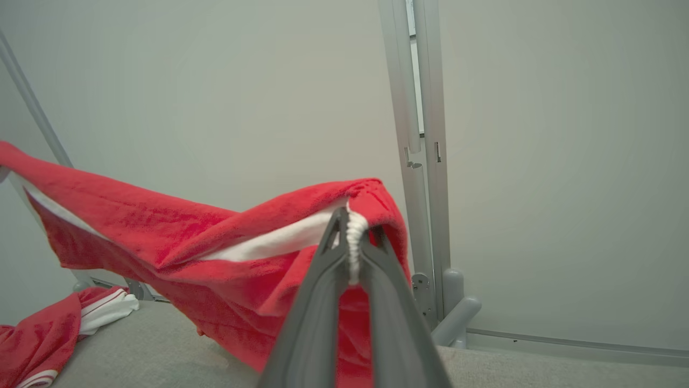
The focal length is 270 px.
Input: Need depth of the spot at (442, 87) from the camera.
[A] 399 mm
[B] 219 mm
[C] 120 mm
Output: [A]
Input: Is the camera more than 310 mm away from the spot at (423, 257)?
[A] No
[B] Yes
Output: [B]
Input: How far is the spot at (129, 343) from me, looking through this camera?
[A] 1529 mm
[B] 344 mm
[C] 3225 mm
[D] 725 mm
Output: [B]
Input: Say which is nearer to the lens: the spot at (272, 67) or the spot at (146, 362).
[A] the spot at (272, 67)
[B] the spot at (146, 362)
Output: [B]
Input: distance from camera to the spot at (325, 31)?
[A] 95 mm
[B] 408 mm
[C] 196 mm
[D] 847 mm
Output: [B]
